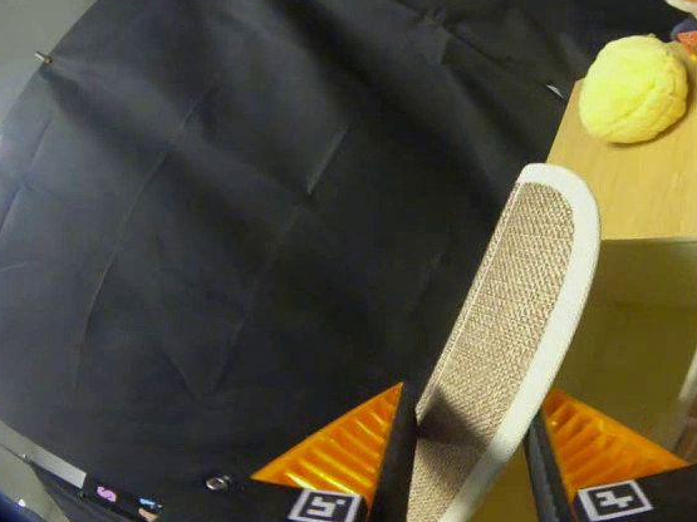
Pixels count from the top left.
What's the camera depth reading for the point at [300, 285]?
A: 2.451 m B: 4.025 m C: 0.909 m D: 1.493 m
C
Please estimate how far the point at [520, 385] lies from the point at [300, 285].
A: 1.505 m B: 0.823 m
B
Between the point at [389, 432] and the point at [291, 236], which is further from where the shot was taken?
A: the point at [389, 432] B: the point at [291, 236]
B
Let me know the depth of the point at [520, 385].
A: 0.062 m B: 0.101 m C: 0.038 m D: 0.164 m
B
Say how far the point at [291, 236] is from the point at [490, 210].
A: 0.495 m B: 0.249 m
A
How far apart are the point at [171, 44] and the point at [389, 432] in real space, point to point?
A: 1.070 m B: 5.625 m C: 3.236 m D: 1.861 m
A
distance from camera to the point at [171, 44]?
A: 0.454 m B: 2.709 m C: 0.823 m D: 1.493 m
C
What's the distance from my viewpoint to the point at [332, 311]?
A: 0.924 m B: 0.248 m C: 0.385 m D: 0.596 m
A
